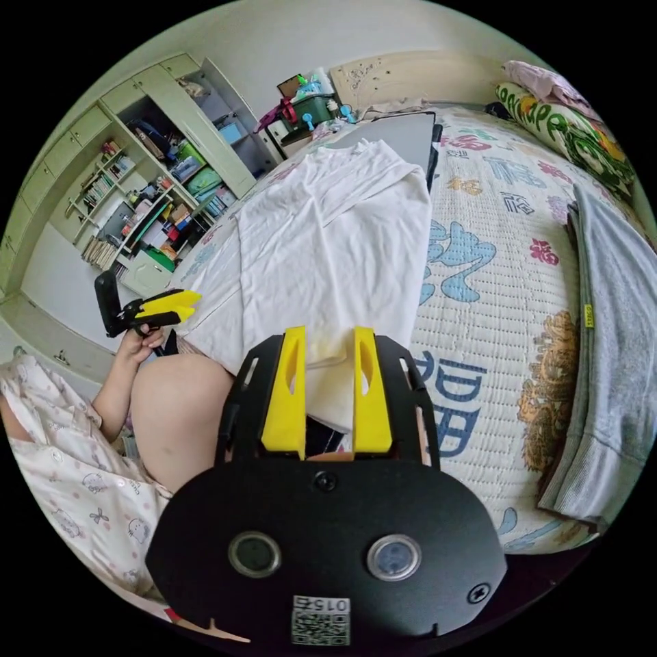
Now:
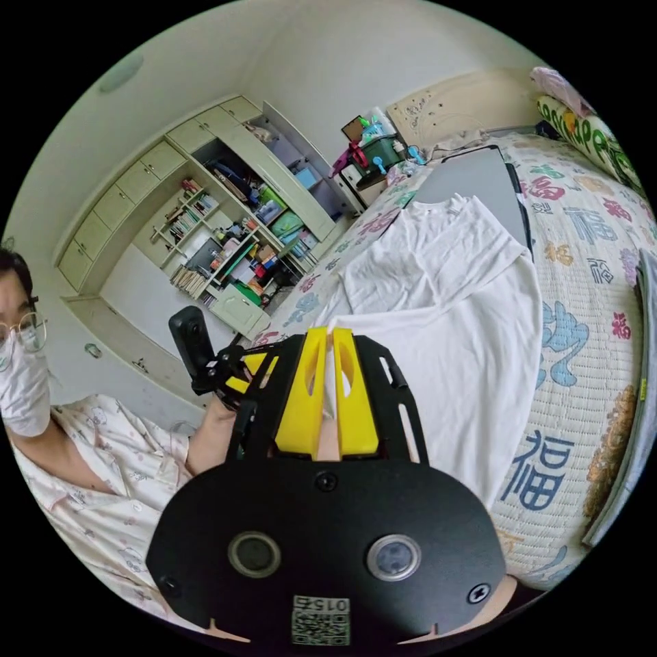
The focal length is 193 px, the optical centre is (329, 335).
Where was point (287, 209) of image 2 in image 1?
[206, 165]
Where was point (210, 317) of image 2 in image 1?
[121, 287]
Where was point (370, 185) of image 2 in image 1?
[295, 141]
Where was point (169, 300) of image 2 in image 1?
[83, 279]
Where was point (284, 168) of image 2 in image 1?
[210, 123]
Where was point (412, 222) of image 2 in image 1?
[315, 164]
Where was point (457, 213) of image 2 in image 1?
[360, 153]
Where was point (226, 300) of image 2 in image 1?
[138, 269]
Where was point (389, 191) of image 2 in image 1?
[310, 145]
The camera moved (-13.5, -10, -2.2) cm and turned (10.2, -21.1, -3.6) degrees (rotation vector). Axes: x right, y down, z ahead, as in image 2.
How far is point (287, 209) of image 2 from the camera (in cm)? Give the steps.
Match in image 1: (206, 165)
Lens distortion: too large to triangulate
Estimated depth ≈ 300.0 cm
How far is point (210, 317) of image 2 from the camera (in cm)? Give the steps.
Match in image 1: (121, 287)
Lens distortion: too large to triangulate
Estimated depth ≈ 323.1 cm
